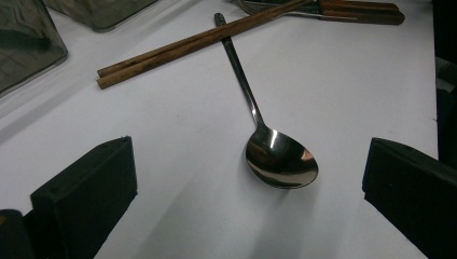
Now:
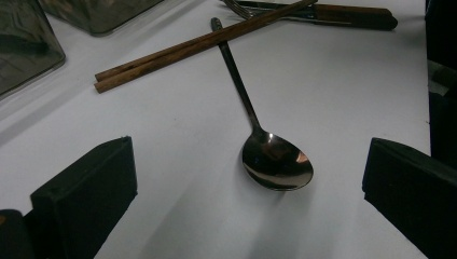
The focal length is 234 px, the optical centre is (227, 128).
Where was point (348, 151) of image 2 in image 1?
[353, 149]
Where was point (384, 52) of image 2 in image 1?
[390, 48]
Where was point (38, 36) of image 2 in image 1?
[40, 31]
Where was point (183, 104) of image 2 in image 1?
[186, 100]
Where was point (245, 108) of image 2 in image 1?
[248, 105]
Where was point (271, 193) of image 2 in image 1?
[275, 191]
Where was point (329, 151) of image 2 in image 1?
[334, 149]
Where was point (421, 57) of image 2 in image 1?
[429, 54]
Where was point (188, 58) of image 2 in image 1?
[191, 54]
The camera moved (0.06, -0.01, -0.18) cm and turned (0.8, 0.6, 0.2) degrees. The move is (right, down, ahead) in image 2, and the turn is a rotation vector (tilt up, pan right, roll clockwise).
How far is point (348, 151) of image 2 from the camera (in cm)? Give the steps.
In image 1: (353, 149)
Lens distortion: small
With the camera's turn undone = (353, 149) rotated by (-0.8, -0.6, -0.2) degrees = (350, 152)
Parallax in x = 350 - 348 = 2 px, too small to triangulate
Depth ≈ 15.4 cm
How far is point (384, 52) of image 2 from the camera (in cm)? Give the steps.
In image 1: (390, 48)
Lens distortion: small
With the camera's turn undone = (390, 48) rotated by (-0.8, -0.6, -0.2) degrees = (385, 52)
Parallax in x = 385 - 384 = 1 px, too small to triangulate
Depth ≈ 23.3 cm
